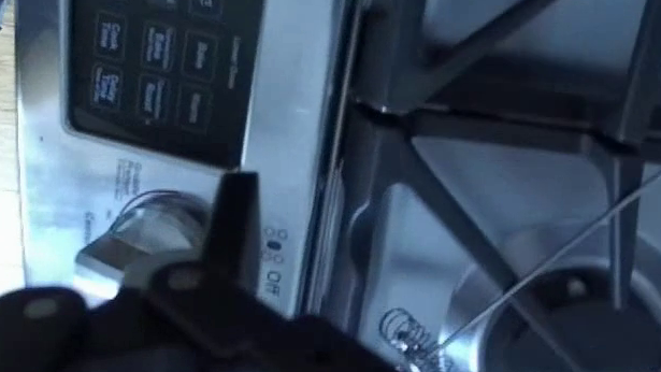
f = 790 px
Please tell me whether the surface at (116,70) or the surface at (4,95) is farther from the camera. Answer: The surface at (4,95)
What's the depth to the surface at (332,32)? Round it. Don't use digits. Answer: Thirty centimetres
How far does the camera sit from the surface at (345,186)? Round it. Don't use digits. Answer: Thirty-three centimetres
